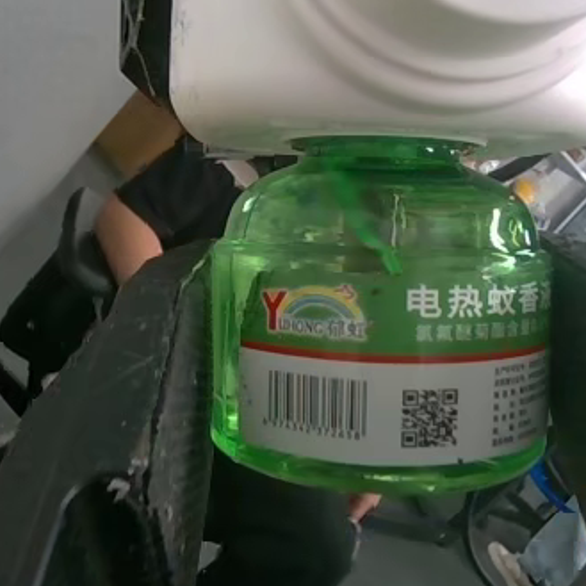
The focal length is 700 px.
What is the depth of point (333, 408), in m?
0.078
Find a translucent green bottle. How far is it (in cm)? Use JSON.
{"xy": [382, 335], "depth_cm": 7.8}
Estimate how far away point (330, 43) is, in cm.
7.2
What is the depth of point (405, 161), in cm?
8.5
